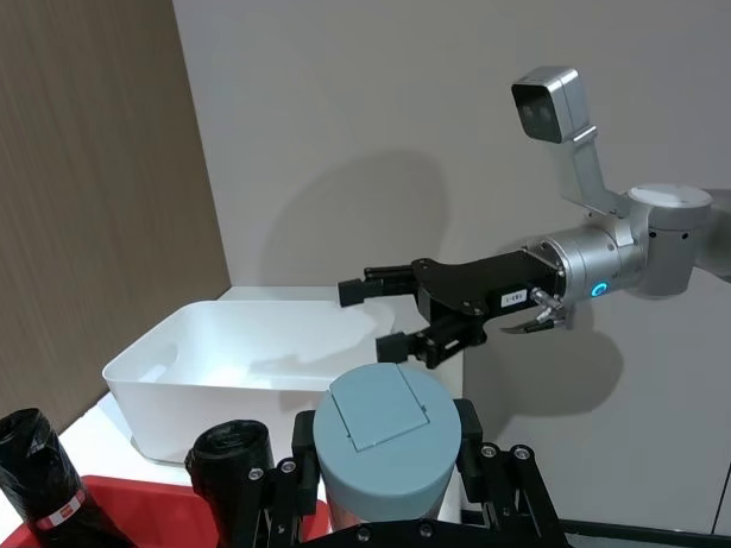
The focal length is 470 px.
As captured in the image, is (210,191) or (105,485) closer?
(105,485)

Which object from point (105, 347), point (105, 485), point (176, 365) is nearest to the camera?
point (105, 485)

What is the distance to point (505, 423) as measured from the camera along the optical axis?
106.2cm

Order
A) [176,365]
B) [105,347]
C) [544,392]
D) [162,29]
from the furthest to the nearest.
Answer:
[544,392], [162,29], [105,347], [176,365]

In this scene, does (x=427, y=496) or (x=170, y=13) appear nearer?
(x=427, y=496)

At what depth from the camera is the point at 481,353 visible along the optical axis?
100.2 centimetres

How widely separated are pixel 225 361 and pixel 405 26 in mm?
608

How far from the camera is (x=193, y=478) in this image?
30.2 cm

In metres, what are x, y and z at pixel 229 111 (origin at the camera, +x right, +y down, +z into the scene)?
(-0.254, -0.306, 0.874)

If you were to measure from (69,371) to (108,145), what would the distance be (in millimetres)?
317

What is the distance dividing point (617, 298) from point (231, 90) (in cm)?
83.6

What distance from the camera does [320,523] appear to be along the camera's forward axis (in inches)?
13.57

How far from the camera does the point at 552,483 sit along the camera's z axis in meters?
1.105

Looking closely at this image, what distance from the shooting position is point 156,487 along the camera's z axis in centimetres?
39.1

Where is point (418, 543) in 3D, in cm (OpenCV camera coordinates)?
(1.4, 7.2, 12.4)

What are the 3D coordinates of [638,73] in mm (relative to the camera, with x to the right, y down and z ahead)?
(444, -326, 751)

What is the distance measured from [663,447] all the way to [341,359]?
0.830 metres

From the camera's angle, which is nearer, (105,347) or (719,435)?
(105,347)

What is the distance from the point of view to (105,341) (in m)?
0.661

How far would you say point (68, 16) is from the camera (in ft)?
1.963

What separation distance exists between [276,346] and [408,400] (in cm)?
50.9

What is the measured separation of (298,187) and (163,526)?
0.636m

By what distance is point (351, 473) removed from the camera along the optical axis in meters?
0.150
